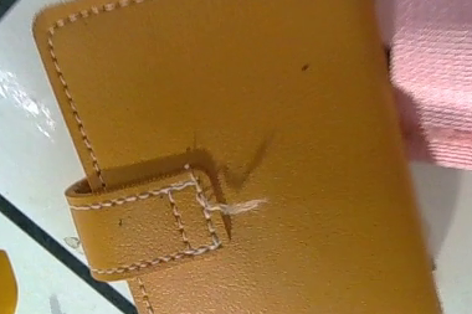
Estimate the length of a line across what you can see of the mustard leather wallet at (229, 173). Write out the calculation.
Physical size ≈ 7.9 cm
Edges: (69, 208), (400, 136)
Apparent size = √((400 - 69)² + (208 - 136)²) = 339 px
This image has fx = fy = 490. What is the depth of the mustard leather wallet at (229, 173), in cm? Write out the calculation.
Distance from the camera = focal length × physical size / apparent size = 490 × 7.9 / 339 = 11.4 cm
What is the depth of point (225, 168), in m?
0.112
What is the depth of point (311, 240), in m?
0.116
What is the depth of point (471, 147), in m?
0.127
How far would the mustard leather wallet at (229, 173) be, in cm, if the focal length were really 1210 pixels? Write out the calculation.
Distance from the camera = focal length × physical size / apparent size = 1210 × 7.9 / 339 = 28.2 cm
